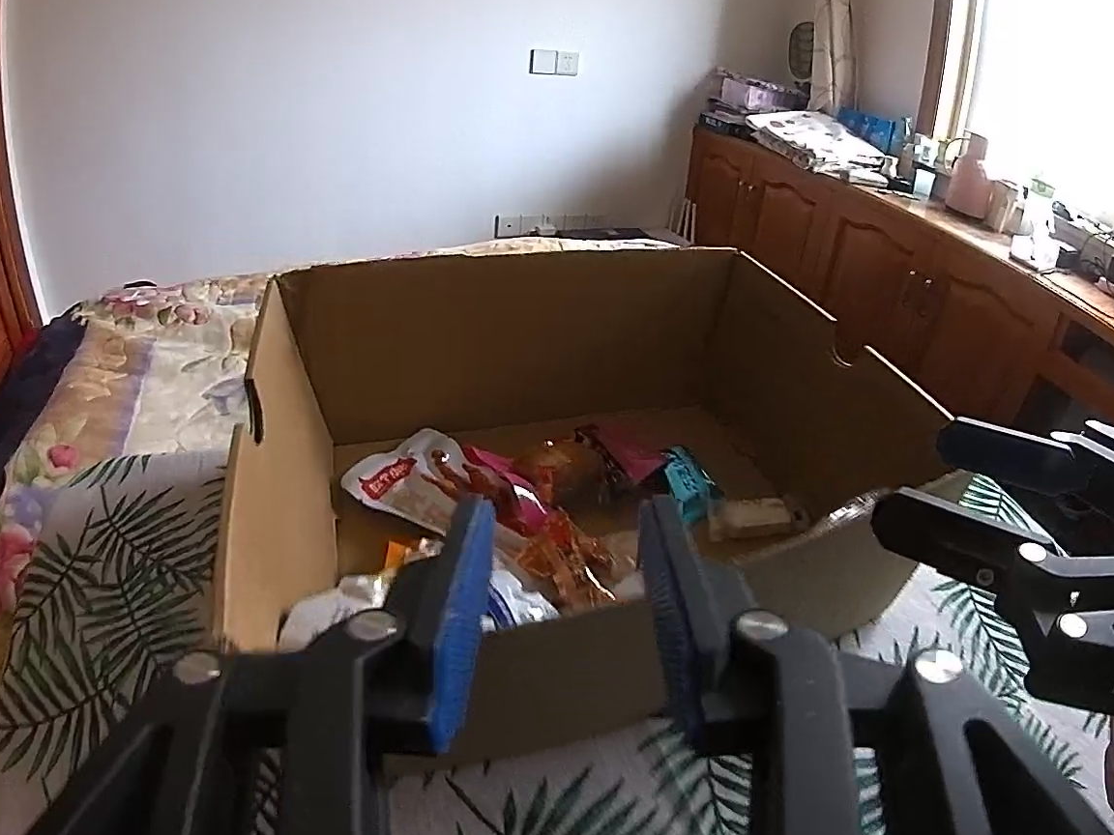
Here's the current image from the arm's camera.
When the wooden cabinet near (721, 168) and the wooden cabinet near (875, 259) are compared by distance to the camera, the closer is the wooden cabinet near (875, 259).
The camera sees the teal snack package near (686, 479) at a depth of 0.348 m.
